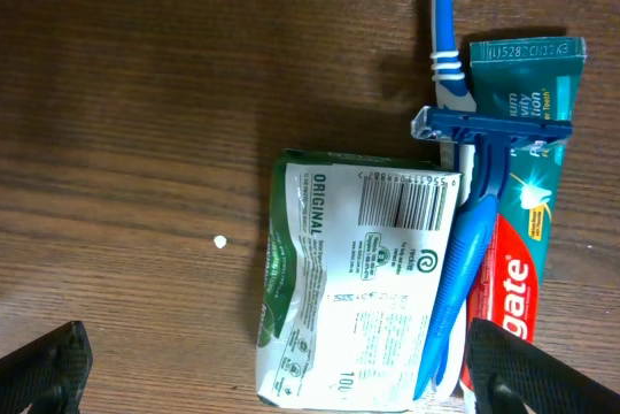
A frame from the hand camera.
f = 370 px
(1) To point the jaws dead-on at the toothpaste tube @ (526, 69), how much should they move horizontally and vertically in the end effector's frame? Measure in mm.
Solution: Right by 83 millimetres and up by 62 millimetres.
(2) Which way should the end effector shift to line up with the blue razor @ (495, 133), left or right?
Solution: Right.
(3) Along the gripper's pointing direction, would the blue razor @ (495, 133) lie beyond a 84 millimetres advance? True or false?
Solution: False.
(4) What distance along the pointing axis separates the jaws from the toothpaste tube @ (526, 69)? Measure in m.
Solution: 0.055 metres.
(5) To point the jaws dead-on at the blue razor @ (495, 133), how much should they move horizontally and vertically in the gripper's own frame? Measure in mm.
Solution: Right by 66 millimetres and up by 45 millimetres.
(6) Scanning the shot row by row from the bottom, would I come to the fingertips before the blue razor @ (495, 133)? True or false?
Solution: True.
